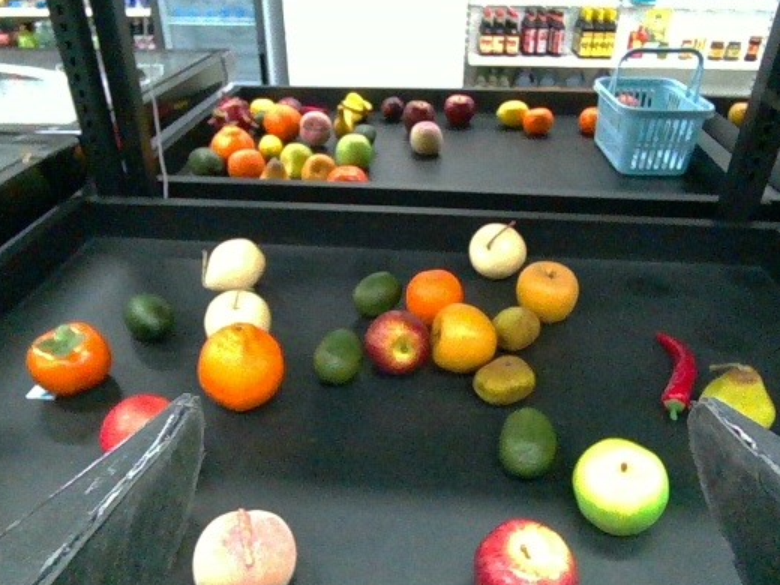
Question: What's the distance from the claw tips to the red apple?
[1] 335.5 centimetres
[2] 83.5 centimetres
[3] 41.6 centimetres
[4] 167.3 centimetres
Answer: 3

